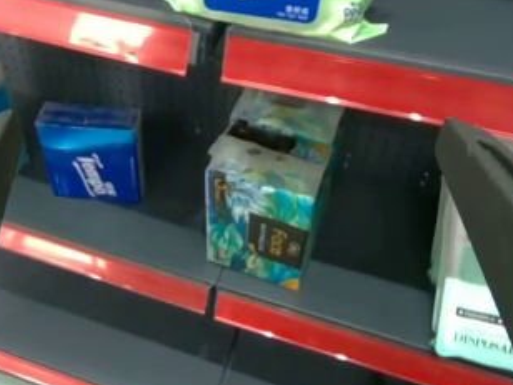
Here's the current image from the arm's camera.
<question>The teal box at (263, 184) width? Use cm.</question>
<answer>About 13.5 centimetres, judging by the image.</answer>
